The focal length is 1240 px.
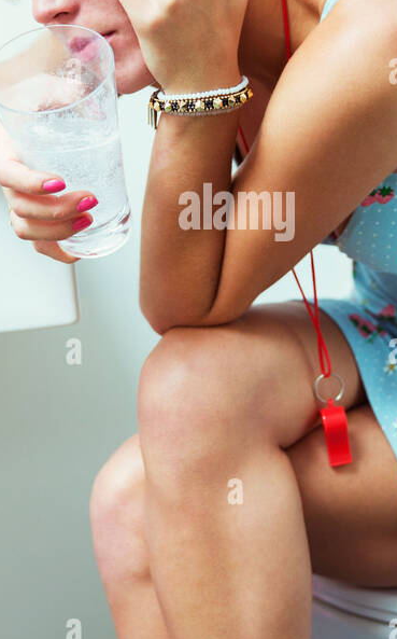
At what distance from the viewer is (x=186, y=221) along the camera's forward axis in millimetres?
889

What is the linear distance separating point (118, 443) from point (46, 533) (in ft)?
0.42

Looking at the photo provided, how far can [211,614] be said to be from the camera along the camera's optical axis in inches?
34.7

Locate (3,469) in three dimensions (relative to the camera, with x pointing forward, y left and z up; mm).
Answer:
(1338, 207, -159)

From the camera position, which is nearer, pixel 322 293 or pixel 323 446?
pixel 323 446

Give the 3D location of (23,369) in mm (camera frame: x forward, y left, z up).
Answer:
(1317, 184, -52)

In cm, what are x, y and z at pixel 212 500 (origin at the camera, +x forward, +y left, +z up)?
(89, -1, -13)

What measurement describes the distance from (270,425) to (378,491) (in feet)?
0.34

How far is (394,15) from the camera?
87 centimetres

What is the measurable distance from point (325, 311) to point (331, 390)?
0.10m

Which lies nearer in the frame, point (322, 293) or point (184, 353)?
point (184, 353)

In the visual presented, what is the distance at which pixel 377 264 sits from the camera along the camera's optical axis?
101 centimetres

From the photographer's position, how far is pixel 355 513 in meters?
0.95

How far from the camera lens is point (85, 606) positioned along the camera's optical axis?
139 cm

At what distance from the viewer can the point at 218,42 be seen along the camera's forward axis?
86 centimetres

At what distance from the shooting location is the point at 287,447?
3.16 feet

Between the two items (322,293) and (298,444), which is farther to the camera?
(322,293)

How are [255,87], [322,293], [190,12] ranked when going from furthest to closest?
[322,293] → [255,87] → [190,12]

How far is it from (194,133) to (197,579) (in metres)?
0.31

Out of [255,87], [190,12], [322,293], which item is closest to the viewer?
[190,12]

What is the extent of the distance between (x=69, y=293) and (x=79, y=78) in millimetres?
158

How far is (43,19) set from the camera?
3.01ft

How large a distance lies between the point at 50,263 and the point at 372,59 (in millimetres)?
275
